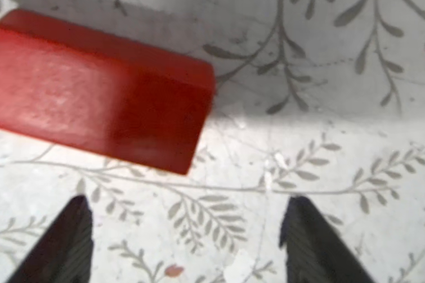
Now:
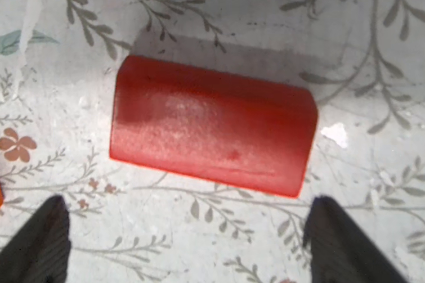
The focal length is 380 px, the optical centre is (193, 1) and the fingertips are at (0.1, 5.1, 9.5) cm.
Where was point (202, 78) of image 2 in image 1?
[99, 42]
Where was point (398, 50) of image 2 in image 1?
[302, 29]
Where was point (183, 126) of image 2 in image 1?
[67, 91]
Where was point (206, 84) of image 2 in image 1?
[102, 49]
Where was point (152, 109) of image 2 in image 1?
[35, 71]
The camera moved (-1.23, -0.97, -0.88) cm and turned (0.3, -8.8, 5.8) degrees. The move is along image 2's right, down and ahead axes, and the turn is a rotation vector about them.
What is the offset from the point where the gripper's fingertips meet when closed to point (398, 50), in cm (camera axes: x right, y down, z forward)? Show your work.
Match in image 1: (302, 29)
Lens distortion: small
With the camera's turn undone = (302, 29) rotated by (-0.3, 8.8, -5.8) degrees = (371, 18)
Shift in y = 18 - 50 = -32 px
Pixels from centre = 18 - 1 = 17 px
Depth = (focal length * move down - pixels from centre * move ahead) / shift = (380 * (-0.97) - 17 * (-0.88)) / (-32) = (-368.6 - (-14.96)) / (-32) = -353.64 / (-32) = 11.1 cm
Right of the camera = (x - centre x) * depth / focal length = (398 - 193) * 11.1 / 380 = 6.0 cm
Down from the camera = (y - centre y) * depth / focal length = (50 - 1) * 11.1 / 380 = 1.4 cm
From the fingertips = (right, down, depth) - fingertips = (6.0, 1.4, 11.1) - (0.1, 5.1, 9.5) = (5.9, -3.7, 1.6) cm
Would closing now pinch that exact spot? no
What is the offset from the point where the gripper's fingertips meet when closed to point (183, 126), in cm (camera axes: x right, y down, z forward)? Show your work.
Match in image 1: (67, 91)
Lens distortion: small
With the camera's turn undone = (67, 91) rotated by (-0.3, 8.8, -5.8) degrees = (138, 99)
Shift in x = 138 - 183 = -45 px
Pixels from centre = 138 - 193 = -55 px
Depth = (focal length * move right - pixels from centre * move ahead) / shift = (380 * (-1.23) - (-55) * (-0.88)) / (-45) = (-467.4 - 48.4) / (-45) = -515.8 / (-45) = 11.5 cm
Right of the camera ~ -0.3 cm
Down from the camera ~ 3.5 cm
From the fingertips = (right, down, depth) - fingertips = (-0.3, 3.5, 11.5) - (0.1, 5.1, 9.5) = (-0.4, -1.6, 2.0) cm
Would closing now pinch that exact spot? no
